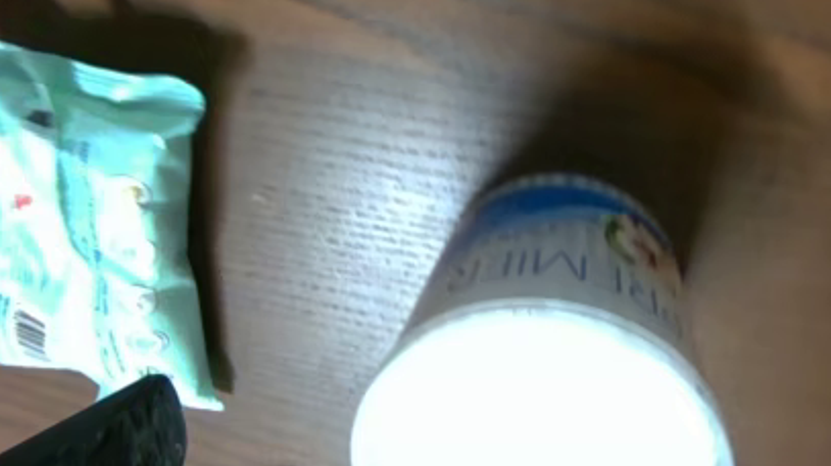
What's the z-distance of the label at 556,242 from the camera? A rough figure will do. 153 millimetres.
Given the wrist camera frame, should the end effector be moved up or down to point directly at the white round container at 542,444? Down.
Could you work out how far sideways the hand has to go to line up with the white round container at 542,444? A rough figure will do. 7 millimetres to the right.
Camera view: the label at 556,242 left or right of the gripper? Right.
Estimate depth: the white round container at 542,444. A rough figure will do. 135 millimetres.
